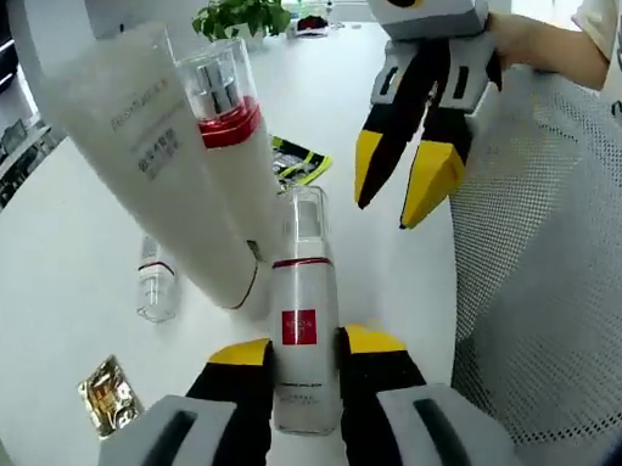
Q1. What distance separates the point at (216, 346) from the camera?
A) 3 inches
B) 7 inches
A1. B

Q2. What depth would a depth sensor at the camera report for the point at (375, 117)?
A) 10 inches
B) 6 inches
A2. B

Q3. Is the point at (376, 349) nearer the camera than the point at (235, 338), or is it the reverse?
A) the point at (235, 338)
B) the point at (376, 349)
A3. B

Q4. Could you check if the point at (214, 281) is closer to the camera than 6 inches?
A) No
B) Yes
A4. B

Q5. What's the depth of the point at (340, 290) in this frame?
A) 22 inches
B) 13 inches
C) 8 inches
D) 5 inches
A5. C

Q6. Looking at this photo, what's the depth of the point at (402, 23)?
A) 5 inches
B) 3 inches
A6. A

